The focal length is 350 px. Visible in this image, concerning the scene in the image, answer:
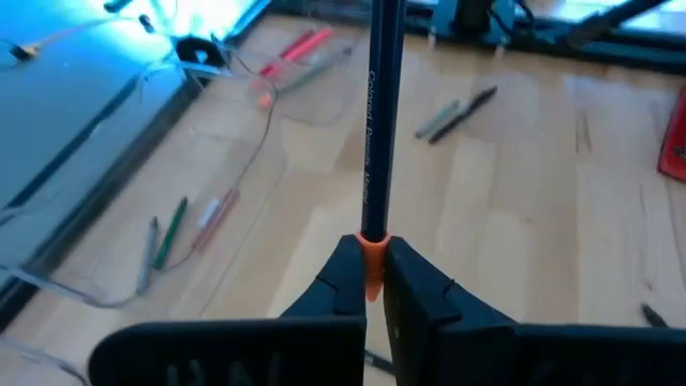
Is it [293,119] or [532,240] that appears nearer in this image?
[532,240]

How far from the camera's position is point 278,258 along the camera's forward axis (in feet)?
1.22

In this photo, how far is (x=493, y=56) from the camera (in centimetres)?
54.5

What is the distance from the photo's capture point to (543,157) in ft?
1.42

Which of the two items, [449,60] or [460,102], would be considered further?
[449,60]

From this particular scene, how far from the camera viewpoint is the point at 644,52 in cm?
50.9

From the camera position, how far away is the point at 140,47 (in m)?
2.19

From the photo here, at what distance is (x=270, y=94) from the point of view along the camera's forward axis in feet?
1.70

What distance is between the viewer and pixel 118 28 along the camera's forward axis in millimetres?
2325

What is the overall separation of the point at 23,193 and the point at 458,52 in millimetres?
1964

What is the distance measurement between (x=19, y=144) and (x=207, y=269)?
208.6 cm

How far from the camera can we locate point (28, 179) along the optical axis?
1.62 m

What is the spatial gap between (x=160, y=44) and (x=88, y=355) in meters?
2.38

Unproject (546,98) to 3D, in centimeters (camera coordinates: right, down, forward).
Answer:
(28.4, -14.0, 48.8)

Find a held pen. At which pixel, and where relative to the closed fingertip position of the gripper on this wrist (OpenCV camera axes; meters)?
(375,119), offset (-0.003, -0.038, -0.023)

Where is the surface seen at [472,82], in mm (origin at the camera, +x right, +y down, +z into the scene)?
(188, -171, 515)

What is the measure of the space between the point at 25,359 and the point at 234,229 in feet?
0.73

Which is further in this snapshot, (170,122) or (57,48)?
(57,48)
